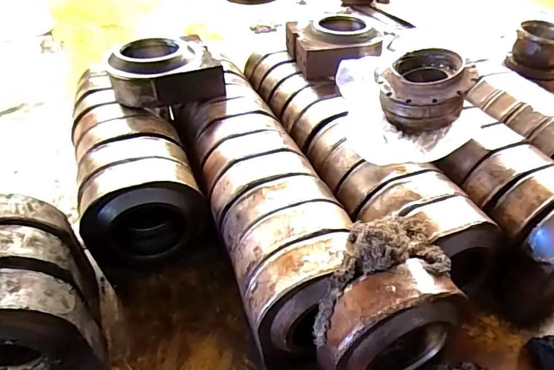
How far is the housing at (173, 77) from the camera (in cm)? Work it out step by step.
Endpoints: (108, 76), (222, 66)
Physical size ≈ 35.6 cm
Size in the image = √((222 - 108)² + (76 - 66)²) = 114 px
Focal length ≈ 400 px
Distance from the camera = focal length × physical size / size in the image = 400 × 35.6 / 114 = 124.9 cm
